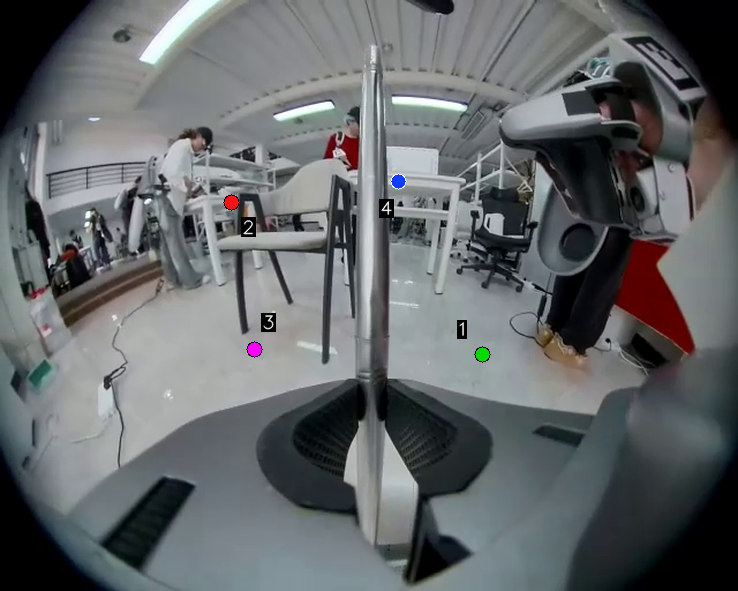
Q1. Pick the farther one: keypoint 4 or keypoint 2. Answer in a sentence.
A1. The more distant is keypoint 2.

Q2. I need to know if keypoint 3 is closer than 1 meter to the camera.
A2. yes

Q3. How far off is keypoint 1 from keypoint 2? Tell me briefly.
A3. 2.075 meters or so.

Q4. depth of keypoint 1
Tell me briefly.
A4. Close to 0.659 meters.

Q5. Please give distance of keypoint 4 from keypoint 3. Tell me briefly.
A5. About 1.185 meters.

